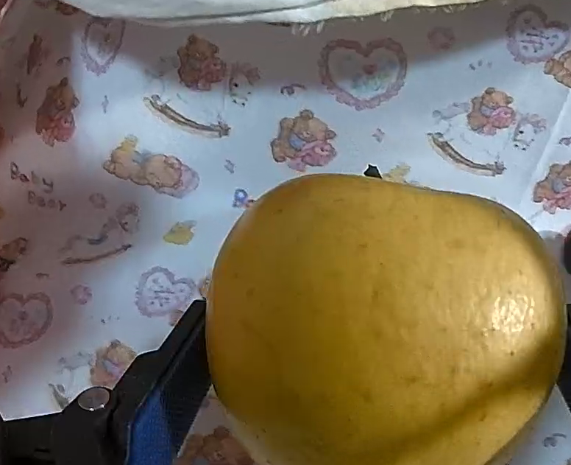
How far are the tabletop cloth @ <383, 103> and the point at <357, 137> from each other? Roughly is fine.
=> ~2 centimeters.
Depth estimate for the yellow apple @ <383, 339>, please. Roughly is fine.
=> ~7 centimeters.
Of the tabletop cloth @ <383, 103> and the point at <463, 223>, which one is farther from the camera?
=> The tabletop cloth @ <383, 103>.
